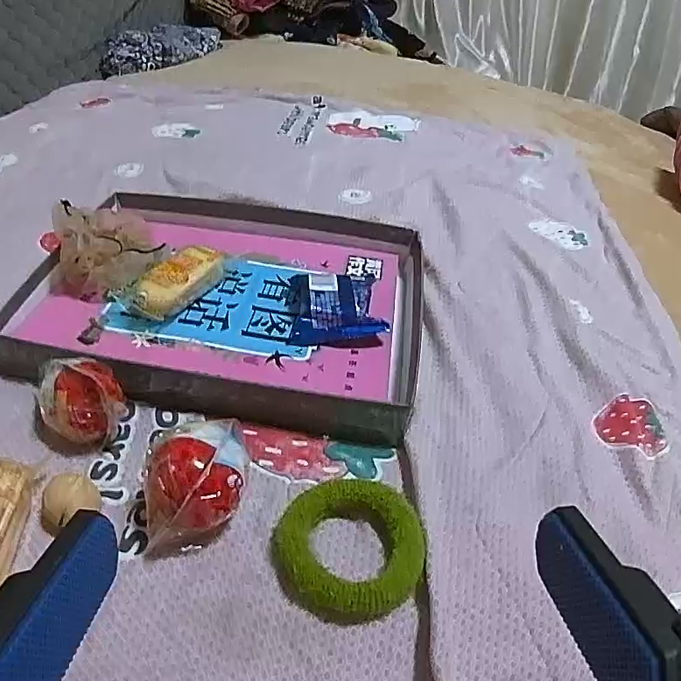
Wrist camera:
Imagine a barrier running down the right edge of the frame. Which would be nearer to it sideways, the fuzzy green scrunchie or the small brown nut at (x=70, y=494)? the fuzzy green scrunchie
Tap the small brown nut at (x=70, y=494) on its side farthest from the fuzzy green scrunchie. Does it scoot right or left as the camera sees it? right
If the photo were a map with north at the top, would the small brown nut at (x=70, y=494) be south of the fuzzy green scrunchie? no
